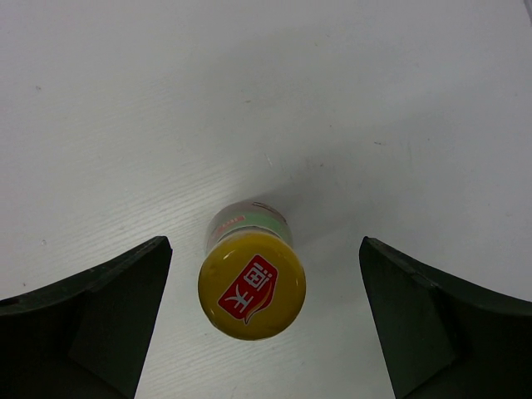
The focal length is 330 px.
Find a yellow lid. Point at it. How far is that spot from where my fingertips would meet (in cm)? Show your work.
Where the fingertips would meet: pixel (263, 244), depth ≈ 14.9 cm
Yellow lid: pixel (252, 287), depth ≈ 9.6 cm
Forward = object depth - fingertip depth = 9.6 - 14.9 = -5.3 cm
Right of the fingertips ≈ -0.3 cm
Down from the fingertips ≈ 0.5 cm
Distance = √(forward² + right² + down²) = √((-5.3)² + (-0.3)² + 0.5²) = 5.3 cm
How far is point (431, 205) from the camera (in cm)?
29.2
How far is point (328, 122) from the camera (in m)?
0.288
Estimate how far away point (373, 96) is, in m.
0.291
